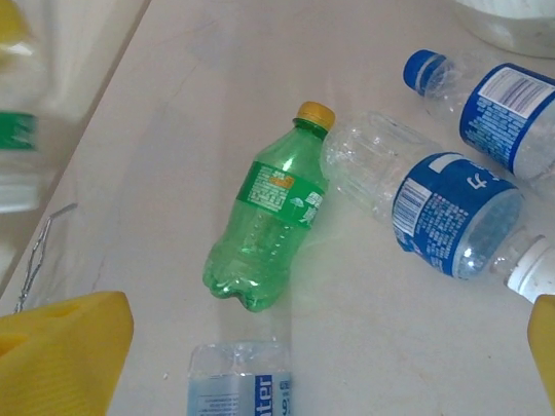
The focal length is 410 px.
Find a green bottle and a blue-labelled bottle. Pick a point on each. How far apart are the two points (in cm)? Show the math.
Green bottle: pixel (266, 211), depth ~ 28.3 cm
Blue-labelled bottle: pixel (450, 216), depth ~ 20.6 cm
Offset in the image plane ~ 10.5 cm
Depth offset = 28.3 - 20.6 = 7.7 cm
Straight-line distance = sqrt(offset in the image plane**2 + depth offset**2) = sqrt(10.5**2 + 7.7**2) = 13.0 cm
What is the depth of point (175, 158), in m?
0.455
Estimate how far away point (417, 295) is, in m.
0.260
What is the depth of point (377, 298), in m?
0.273
